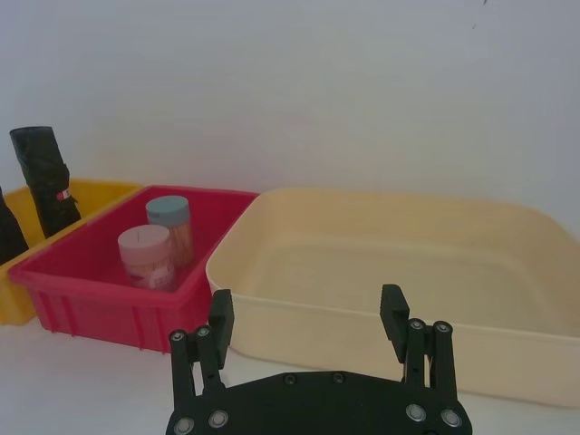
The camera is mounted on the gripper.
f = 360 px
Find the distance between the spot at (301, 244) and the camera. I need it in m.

Maybe 0.485 m.

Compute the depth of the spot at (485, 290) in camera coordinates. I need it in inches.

Depth: 15.9 in.

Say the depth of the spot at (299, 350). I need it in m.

Estimated at 0.291 m.

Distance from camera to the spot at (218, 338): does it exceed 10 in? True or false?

false

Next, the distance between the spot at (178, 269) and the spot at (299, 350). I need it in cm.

The distance is about 19.6 cm.

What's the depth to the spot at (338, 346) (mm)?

Depth: 276 mm.

